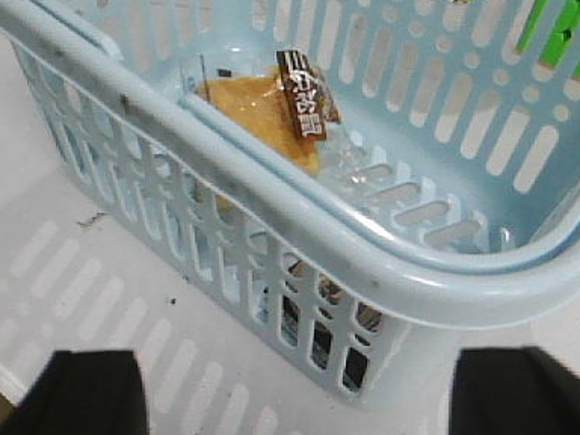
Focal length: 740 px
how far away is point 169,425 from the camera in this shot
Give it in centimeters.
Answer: Maybe 38.2 centimeters.
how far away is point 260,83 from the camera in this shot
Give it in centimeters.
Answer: Maybe 43.8 centimeters.
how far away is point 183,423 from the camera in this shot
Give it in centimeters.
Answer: Maybe 38.3 centimeters.
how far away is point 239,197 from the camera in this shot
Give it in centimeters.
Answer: Maybe 24.5 centimeters.
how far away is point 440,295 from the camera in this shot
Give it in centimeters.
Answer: Maybe 22.0 centimeters.
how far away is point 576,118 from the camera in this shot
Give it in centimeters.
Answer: Maybe 38.8 centimeters.
